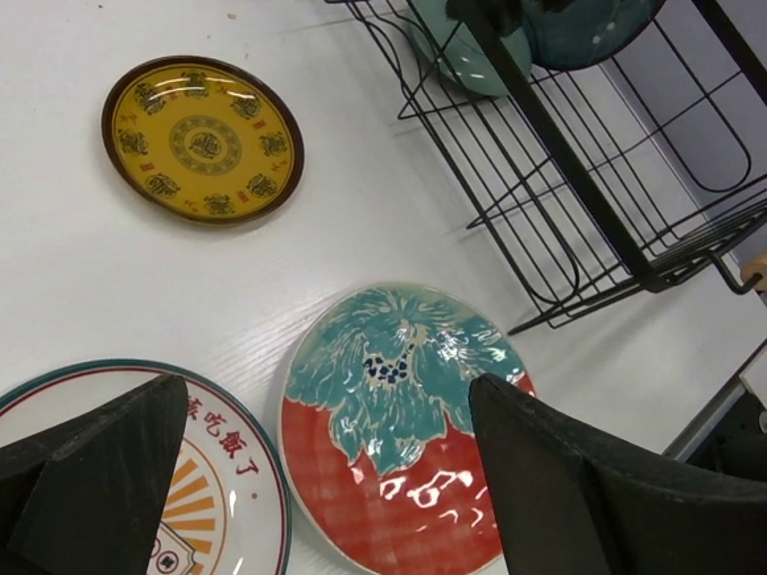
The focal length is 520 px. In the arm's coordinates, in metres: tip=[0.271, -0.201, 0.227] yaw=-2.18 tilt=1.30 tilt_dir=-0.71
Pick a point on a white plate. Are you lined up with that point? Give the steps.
White plate: pixel (219, 555)
Where the gripper would land if lowered vertically: (226, 466)
Offset right in the image ≈ 0.000 m
Offset up in the image ≈ -0.052 m
Image right, in the arm's axes = (cos(yaw), sin(yaw)) = (cos(-2.18), sin(-2.18)) = (-0.572, -0.820)
Image up, in the arm's axes = (-sin(yaw), cos(yaw)) = (0.820, -0.572)
Move = offset right × image right + offset up × image up = 0.000 × (-0.572, -0.820) + (-0.052) × (0.820, -0.572) = (-0.043, 0.030) m
New position = tip + move = (0.271, -0.201) + (-0.043, 0.030) = (0.228, -0.171) m
Length of the move = √((-0.043)² + 0.030²) = 0.052 m
Lined up (within 0.02 m)? 0.052 ≥ 0.02, so no
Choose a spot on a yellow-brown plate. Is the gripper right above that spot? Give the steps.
Yellow-brown plate: pixel (200, 135)
Where the gripper would land if lowered vertically: (226, 466)
Offset right in the image ≈ -0.043 m
Offset up in the image ≈ 0.249 m
Image right, in the arm's axes = (cos(yaw), sin(yaw)) = (cos(-2.18), sin(-2.18)) = (-0.572, -0.820)
Image up, in the arm's axes = (-sin(yaw), cos(yaw)) = (0.820, -0.572)
Move = offset right × image right + offset up × image up = -0.043 × (-0.572, -0.820) + 0.249 × (0.820, -0.572) = (0.229, -0.107) m
New position = tip + move = (0.271, -0.201) + (0.229, -0.107) = (0.500, -0.308) m
Length of the move = √(0.229² + (-0.107)²) = 0.253 m
Lined up (within 0.02 m)? 0.253 ≥ 0.02, so no
